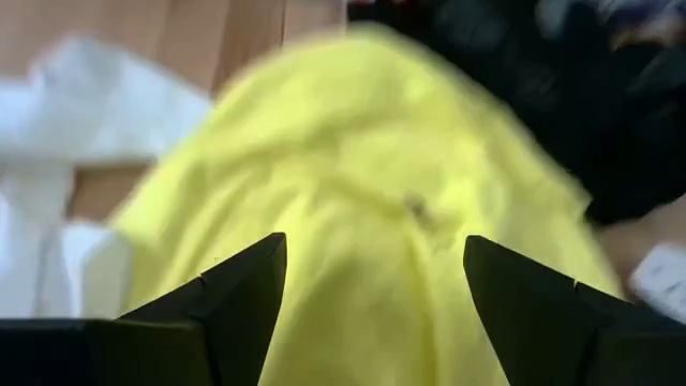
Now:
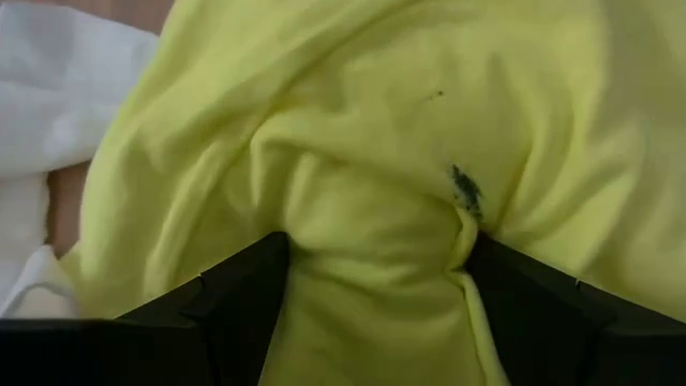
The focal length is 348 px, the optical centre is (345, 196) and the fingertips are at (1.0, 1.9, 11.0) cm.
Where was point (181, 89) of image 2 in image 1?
[239, 132]
